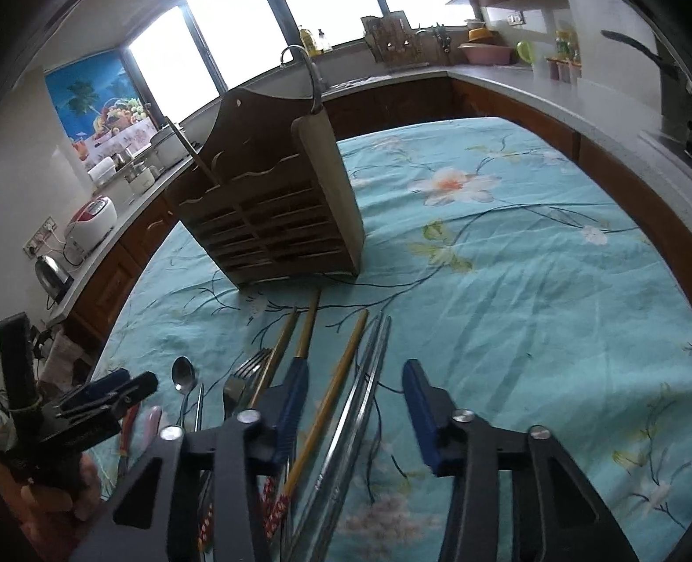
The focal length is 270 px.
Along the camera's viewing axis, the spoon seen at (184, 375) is 197mm out.
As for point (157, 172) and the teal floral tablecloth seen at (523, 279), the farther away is point (157, 172).
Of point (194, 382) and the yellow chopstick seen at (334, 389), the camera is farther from point (194, 382).
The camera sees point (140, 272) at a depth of 836mm.
